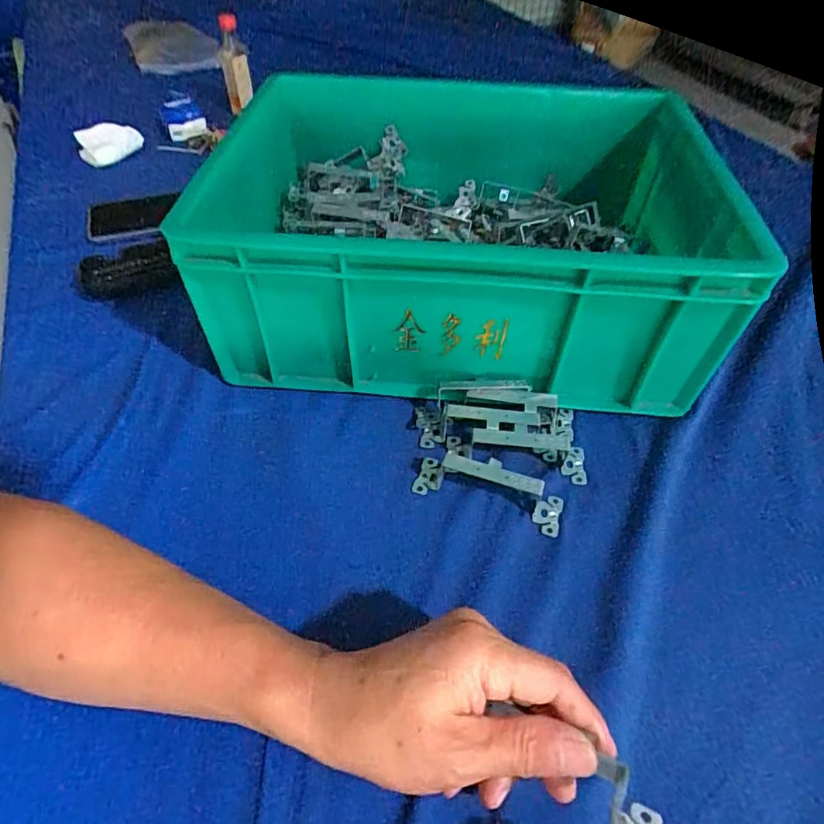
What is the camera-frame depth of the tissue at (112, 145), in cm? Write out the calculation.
Edges: (79, 154), (142, 135)
True size across the line of sight ~ 8.4 cm
Apparent size = sqrt((142 - 79)**2 + (154 - 135)**2) = 66 px
Focal length ~ 530 px
Distance = focal length * true size / apparent size = 530 * 8.4 / 66 = 67.5 cm
